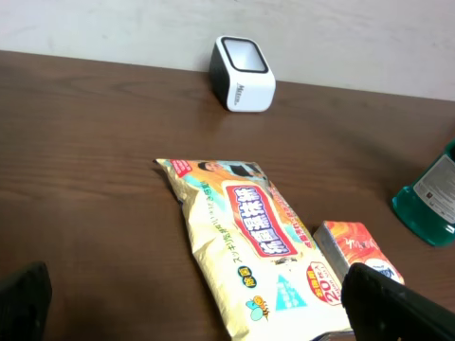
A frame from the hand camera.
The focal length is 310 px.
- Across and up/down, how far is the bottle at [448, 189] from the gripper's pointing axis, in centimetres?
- Right 28.0 centimetres / down 9.3 centimetres
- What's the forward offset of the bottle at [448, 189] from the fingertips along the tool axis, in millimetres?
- 221 millimetres
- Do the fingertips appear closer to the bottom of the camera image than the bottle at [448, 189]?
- Yes
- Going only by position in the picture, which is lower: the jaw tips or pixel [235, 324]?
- Pixel [235, 324]
